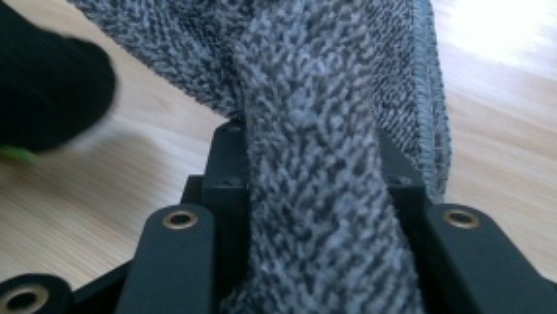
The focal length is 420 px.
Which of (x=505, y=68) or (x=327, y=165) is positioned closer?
(x=327, y=165)

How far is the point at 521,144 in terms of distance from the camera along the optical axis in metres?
0.201

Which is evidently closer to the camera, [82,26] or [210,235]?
[210,235]

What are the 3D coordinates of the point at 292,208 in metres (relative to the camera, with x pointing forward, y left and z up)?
(0.071, -0.002, -0.008)

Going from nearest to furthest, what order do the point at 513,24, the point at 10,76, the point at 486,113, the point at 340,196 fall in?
1. the point at 340,196
2. the point at 10,76
3. the point at 486,113
4. the point at 513,24

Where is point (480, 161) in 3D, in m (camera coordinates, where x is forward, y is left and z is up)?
(0.197, -0.092, -0.002)

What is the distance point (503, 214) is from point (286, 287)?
0.151 m

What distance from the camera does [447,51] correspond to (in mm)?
227

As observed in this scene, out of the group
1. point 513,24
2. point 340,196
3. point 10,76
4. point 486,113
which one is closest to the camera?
point 340,196

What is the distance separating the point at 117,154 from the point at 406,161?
0.148 m

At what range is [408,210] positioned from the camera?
8.3 cm

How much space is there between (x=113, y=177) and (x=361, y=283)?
0.510ft

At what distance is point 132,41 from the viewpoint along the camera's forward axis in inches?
3.64

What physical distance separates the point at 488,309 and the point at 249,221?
0.042 meters

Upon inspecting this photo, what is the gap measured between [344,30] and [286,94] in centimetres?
1.8

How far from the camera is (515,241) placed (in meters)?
0.180

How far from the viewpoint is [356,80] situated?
0.259 feet

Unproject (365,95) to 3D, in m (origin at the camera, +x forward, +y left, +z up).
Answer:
(0.080, -0.016, 0.012)

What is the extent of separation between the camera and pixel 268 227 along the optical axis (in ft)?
0.237

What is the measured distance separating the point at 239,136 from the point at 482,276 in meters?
0.063

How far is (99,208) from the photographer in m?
0.186

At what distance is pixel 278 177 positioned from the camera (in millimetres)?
73

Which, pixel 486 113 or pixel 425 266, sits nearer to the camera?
pixel 425 266
